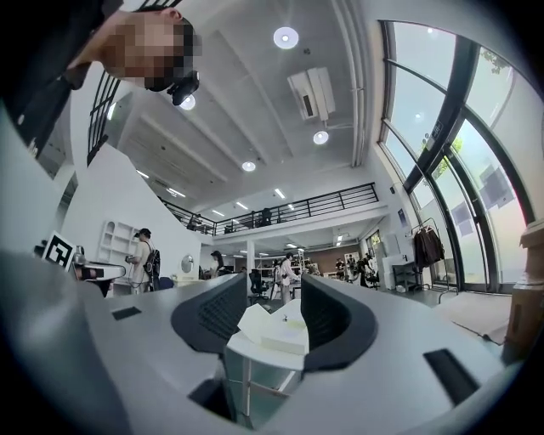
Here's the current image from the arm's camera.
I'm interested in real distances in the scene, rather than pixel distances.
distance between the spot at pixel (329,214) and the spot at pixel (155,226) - 5.50m
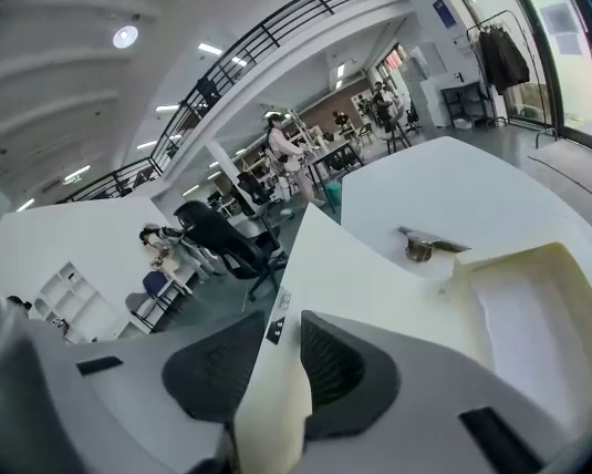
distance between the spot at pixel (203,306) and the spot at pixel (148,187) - 4.43m
